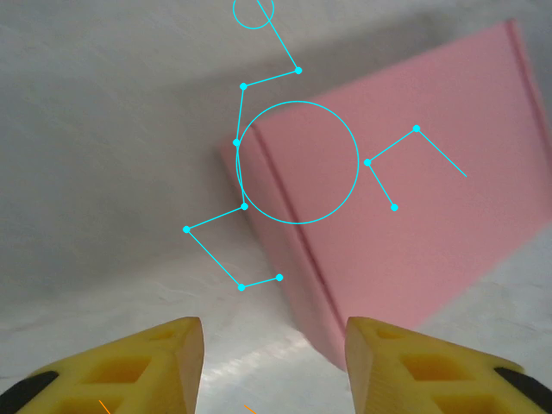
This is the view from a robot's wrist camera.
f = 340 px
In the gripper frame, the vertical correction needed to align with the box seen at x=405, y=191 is 1.8 cm up.
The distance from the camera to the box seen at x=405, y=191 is 13.8 cm.
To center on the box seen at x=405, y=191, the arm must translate right.
